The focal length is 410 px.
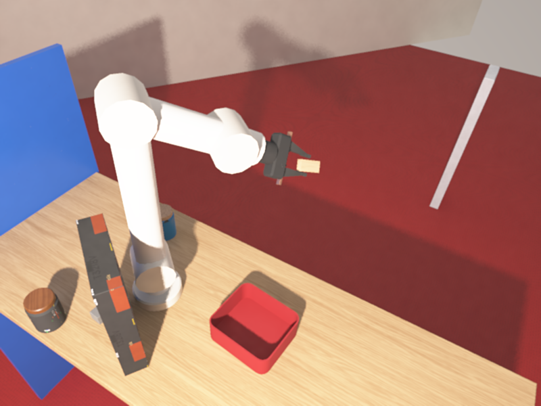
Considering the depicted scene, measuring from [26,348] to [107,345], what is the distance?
29.01 inches

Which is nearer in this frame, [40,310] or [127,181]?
[127,181]

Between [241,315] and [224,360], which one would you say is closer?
[224,360]

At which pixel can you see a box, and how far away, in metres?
[111, 293], 0.756 metres

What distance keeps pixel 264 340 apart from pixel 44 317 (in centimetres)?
52.6

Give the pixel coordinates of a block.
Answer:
(308, 166)

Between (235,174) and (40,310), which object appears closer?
(40,310)

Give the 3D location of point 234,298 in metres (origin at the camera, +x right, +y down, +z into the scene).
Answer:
(-0.092, 0.247, 1.075)

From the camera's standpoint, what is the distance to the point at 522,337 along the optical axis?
6.645ft

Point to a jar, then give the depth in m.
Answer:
(44, 310), 0.967 m

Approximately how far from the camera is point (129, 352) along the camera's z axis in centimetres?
89.9

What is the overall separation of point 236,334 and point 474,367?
59.0 centimetres

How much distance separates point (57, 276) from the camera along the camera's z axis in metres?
1.147

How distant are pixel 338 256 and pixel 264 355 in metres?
1.405

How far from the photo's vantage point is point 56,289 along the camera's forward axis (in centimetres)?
111.6

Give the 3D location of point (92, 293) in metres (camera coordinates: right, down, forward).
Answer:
(-0.320, 0.162, 0.743)

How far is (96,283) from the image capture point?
2.487 ft

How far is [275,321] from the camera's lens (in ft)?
3.528

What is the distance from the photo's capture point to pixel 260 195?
2.704 metres

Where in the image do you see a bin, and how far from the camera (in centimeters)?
(253, 327), 105.8 centimeters

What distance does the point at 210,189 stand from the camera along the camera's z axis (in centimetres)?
272.4
